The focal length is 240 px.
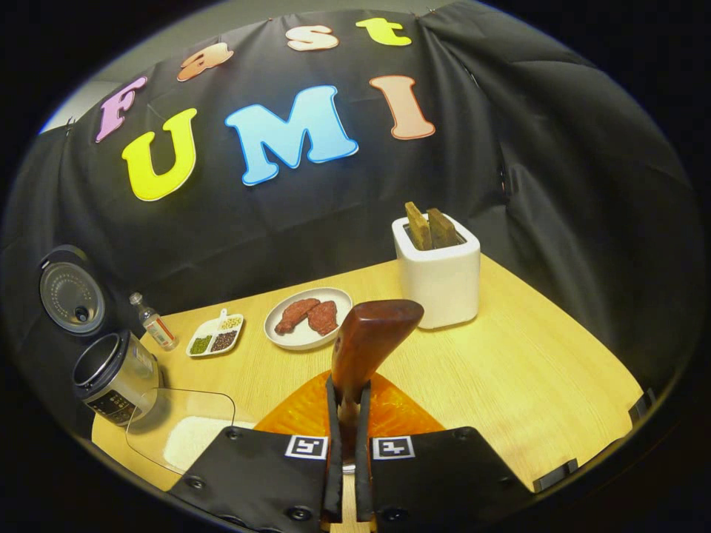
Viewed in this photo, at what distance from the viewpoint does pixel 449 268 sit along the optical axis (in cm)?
30.7

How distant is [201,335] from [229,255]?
0.950ft

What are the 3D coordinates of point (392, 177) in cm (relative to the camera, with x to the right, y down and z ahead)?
(11.2, -30.1, 66.4)

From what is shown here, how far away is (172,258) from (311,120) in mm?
652

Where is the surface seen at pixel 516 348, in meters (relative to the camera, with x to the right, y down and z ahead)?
(0.243, 0.138, 0.281)

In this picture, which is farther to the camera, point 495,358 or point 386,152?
point 386,152

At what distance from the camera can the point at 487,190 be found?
695mm

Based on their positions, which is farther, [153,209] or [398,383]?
[153,209]

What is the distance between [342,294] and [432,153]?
0.561 m

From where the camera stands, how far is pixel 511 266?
71.3 cm

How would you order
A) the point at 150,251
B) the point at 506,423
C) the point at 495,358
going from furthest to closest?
1. the point at 150,251
2. the point at 495,358
3. the point at 506,423

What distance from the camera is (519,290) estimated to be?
0.388m

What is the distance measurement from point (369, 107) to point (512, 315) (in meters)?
0.715

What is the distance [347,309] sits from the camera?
48.3 centimetres

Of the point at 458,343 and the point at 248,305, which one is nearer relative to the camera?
the point at 458,343

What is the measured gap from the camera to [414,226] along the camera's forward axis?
1.134ft

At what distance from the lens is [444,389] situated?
0.264 metres

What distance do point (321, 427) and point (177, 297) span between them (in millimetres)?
851

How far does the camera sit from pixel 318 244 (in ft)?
2.305

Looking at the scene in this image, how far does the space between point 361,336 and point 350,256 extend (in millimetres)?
646

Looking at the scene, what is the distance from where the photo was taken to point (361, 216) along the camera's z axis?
2.272 ft

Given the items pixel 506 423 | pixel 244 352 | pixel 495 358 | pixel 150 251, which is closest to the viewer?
pixel 506 423

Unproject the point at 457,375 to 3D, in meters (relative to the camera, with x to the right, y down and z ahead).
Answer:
(0.142, 0.170, 0.278)
